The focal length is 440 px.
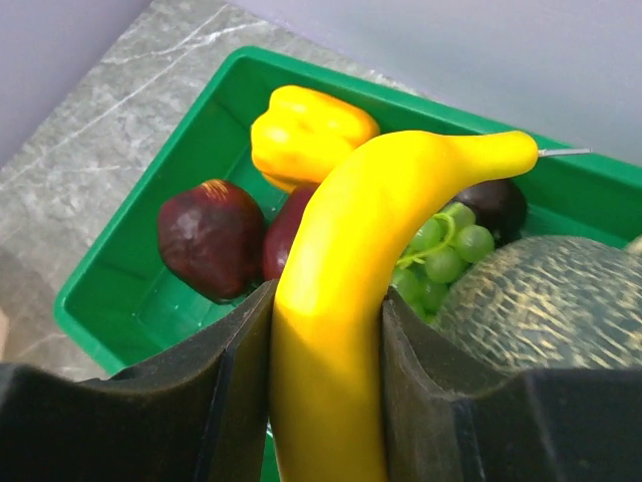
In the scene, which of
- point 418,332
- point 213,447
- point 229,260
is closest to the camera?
point 213,447

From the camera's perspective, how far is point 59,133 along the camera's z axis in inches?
20.14

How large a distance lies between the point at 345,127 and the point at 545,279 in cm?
16.5

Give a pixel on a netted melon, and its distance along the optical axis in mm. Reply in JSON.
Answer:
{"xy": [585, 301], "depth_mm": 143}

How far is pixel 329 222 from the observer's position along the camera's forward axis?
120 mm

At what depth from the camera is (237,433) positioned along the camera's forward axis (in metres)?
0.088

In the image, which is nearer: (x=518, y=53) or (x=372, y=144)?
(x=372, y=144)

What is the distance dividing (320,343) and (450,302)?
9.2cm

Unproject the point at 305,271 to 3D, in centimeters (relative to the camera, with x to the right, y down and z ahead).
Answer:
(-0.4, 0.8, 11.7)

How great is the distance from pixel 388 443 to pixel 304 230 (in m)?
0.059

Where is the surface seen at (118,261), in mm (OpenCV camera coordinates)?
(-149, 15, 330)

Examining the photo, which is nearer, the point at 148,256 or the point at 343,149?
the point at 343,149

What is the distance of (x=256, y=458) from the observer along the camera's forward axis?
10.6cm

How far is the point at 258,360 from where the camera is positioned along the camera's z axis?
10.5 cm

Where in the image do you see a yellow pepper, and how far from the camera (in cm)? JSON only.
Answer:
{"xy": [309, 131], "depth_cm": 28.0}

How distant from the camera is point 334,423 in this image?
0.107 metres

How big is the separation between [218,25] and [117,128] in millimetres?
154

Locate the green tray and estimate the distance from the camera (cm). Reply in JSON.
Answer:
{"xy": [165, 311], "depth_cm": 35.5}

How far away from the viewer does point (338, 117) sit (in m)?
0.279

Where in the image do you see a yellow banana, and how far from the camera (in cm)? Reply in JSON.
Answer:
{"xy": [353, 221], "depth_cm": 11.9}

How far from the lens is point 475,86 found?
291 millimetres
